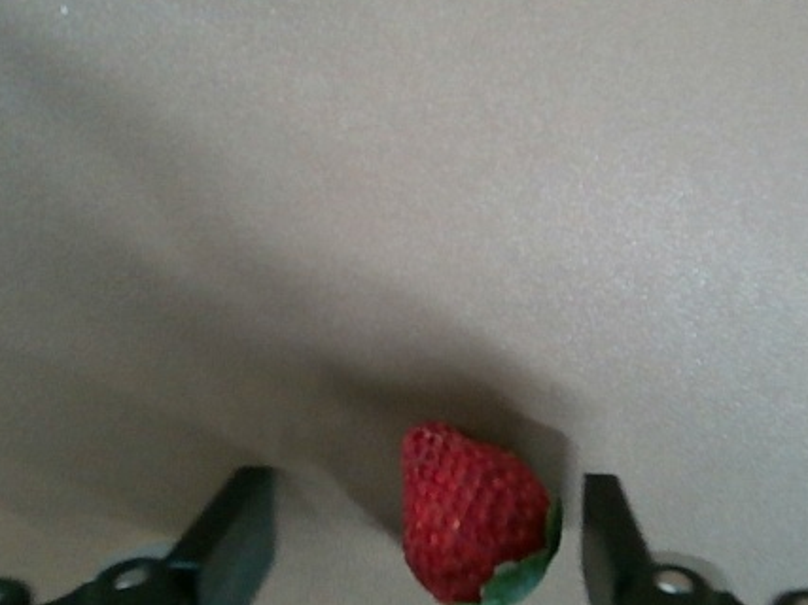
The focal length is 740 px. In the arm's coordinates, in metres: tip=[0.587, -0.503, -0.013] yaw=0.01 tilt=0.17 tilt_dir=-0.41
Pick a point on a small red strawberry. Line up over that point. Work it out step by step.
Small red strawberry: at (479, 518)
Where the gripper would land: (429, 530)
Gap right in the picture ≈ 0.007 m
Gap up in the picture ≈ 0.018 m
Picture right, in the arm's axes = (cos(yaw), sin(yaw)) = (cos(0.01), sin(0.01)) = (1.000, 0.010)
Picture up, in the arm's axes = (-sin(yaw), cos(yaw)) = (-0.010, 1.000)
Move = gap right * picture right + gap up * picture up = 0.007 * (1.000, 0.010) + 0.018 * (-0.010, 1.000) = (0.007, 0.018) m
Target = tip + move = (0.587, -0.503) + (0.007, 0.018) = (0.594, -0.485) m
Distance to move = sqrt(0.007^2 + 0.018^2) = 0.019 m
Already lined up (within 0.02 m)? 0.019 < 0.02, so yes
